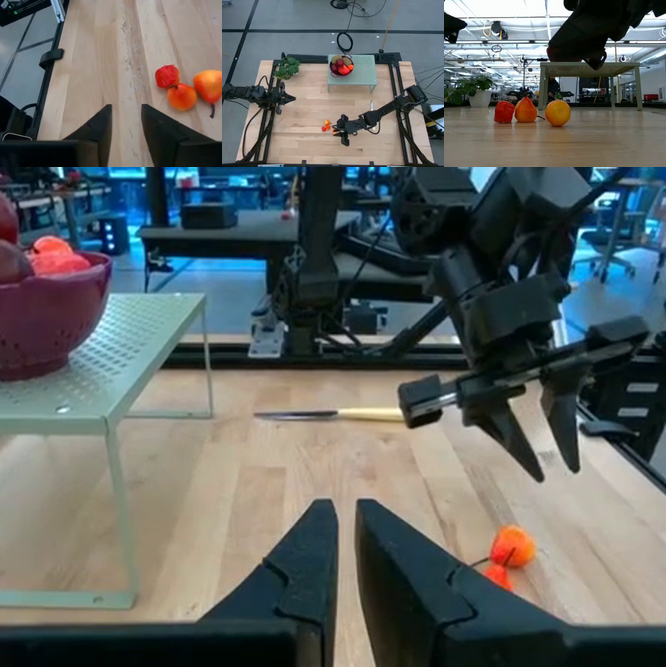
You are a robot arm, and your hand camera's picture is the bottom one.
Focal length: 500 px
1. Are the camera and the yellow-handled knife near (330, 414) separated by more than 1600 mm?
no
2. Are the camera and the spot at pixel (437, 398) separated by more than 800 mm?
no
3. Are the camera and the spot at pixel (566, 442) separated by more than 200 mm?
yes
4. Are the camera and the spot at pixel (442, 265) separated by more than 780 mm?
no
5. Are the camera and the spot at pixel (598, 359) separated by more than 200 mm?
yes
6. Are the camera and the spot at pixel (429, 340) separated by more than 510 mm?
yes
